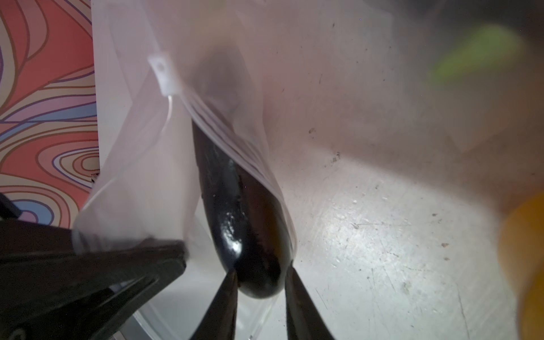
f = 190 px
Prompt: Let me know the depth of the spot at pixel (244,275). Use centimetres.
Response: 9.1

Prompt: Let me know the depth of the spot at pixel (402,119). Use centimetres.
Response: 13.4

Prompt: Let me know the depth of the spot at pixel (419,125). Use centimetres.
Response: 13.0

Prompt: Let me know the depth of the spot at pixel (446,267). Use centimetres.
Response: 13.4

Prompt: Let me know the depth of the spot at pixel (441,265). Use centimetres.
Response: 13.5

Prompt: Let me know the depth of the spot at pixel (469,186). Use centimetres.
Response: 12.1

